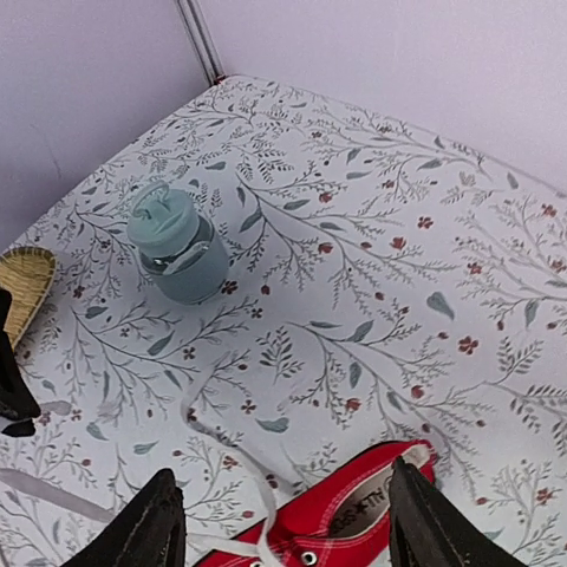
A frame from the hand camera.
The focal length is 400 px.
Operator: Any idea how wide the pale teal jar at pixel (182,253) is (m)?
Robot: About 0.076 m, judging by the image.
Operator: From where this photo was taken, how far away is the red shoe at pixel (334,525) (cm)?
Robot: Roughly 22.1 cm from the viewpoint.
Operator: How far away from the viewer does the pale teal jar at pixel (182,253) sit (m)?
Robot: Close to 0.352 m.
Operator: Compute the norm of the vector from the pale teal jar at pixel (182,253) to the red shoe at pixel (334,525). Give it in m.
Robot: 0.253 m
